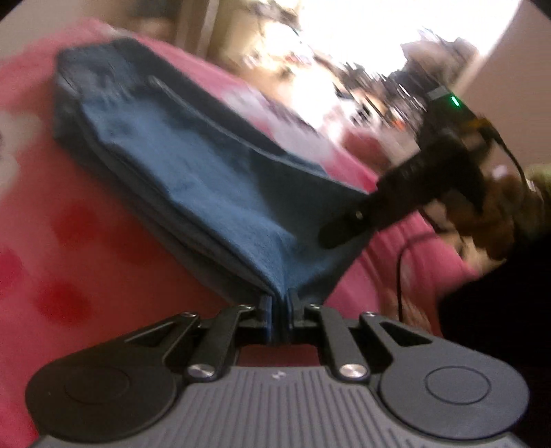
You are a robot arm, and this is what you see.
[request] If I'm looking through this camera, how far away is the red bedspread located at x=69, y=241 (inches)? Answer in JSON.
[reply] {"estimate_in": 6.6}
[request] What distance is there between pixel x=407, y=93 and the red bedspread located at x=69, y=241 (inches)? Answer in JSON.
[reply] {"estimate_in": 67.7}
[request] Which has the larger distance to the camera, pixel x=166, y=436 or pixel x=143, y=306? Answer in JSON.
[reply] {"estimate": "pixel x=143, y=306"}
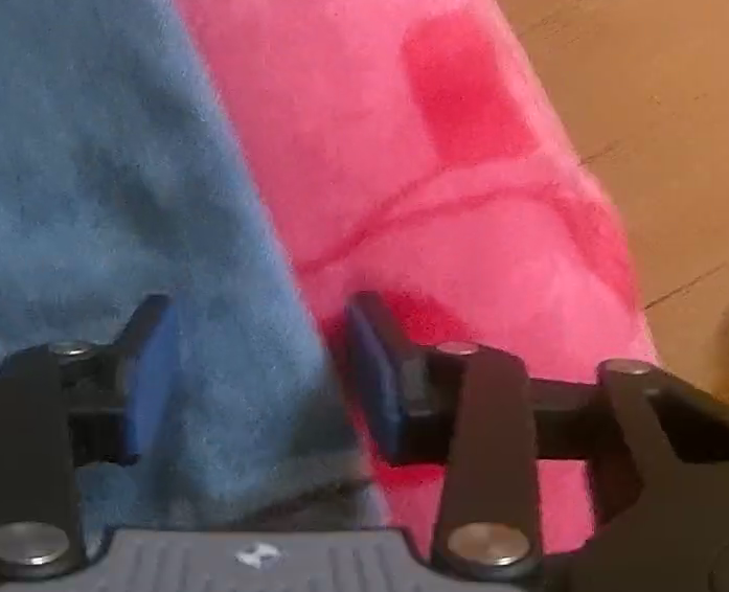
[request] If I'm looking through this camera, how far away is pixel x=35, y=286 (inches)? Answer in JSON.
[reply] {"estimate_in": 7.2}
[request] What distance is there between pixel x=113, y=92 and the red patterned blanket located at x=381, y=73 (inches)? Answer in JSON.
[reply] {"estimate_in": 2.6}
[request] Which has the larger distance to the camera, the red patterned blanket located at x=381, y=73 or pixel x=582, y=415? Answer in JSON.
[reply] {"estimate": "red patterned blanket located at x=381, y=73"}
